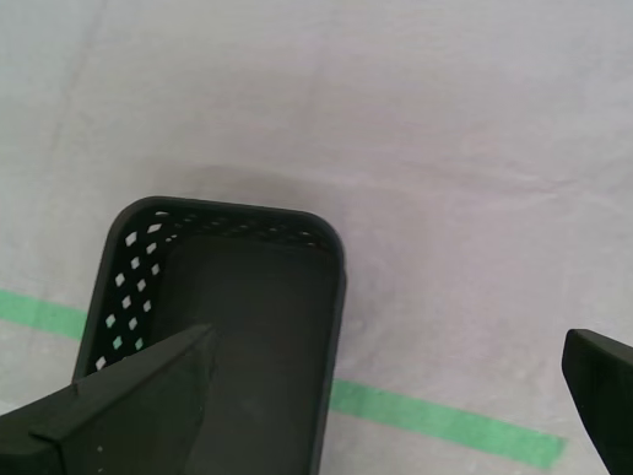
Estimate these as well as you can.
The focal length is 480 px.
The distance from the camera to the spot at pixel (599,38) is 11.9 in.
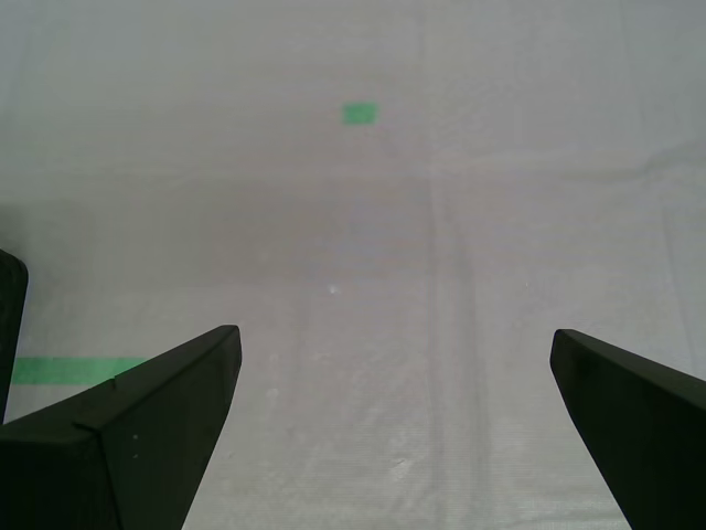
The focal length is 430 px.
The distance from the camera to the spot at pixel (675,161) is 12.7 in.
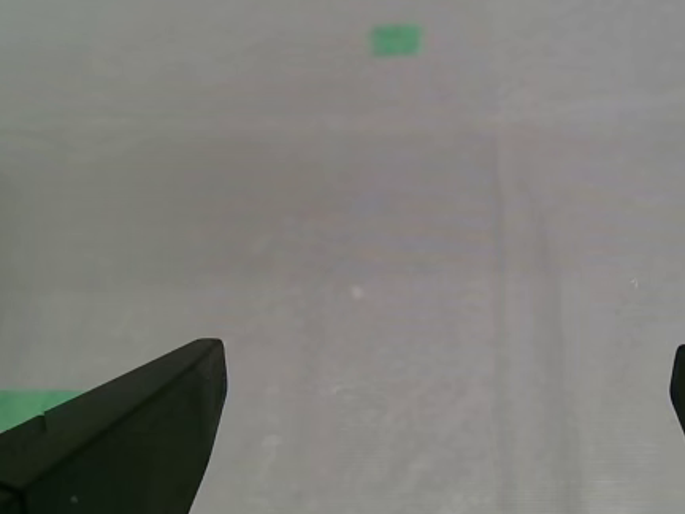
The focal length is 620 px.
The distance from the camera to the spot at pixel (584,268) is 11.6 in.
